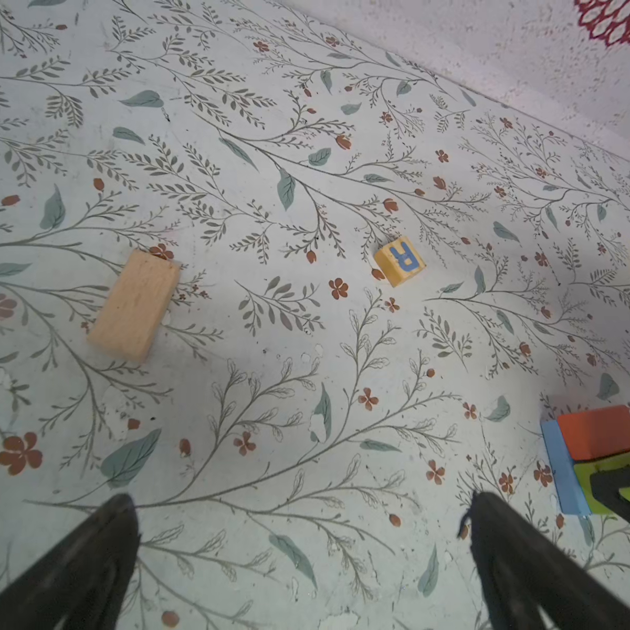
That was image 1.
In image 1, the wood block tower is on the right.
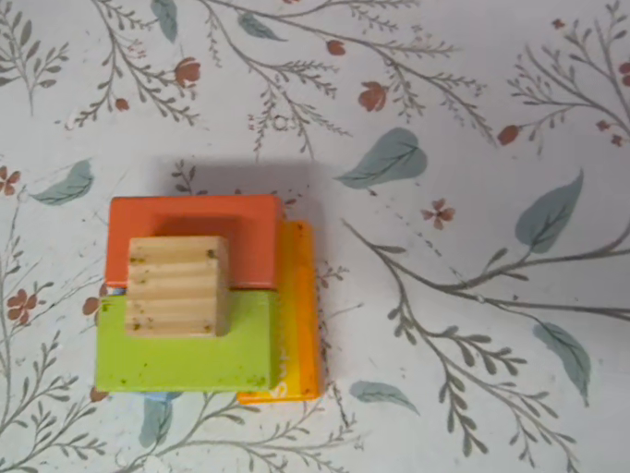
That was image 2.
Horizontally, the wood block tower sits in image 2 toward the left.
